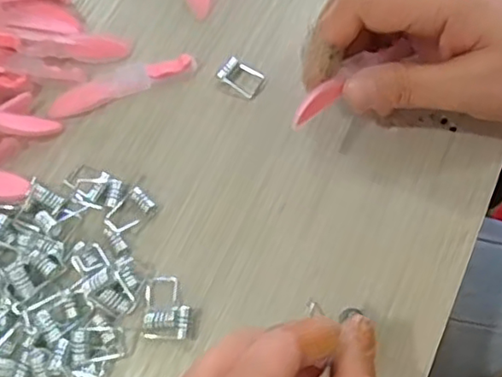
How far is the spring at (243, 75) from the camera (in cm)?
31.3
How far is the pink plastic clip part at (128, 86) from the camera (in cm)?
31.6
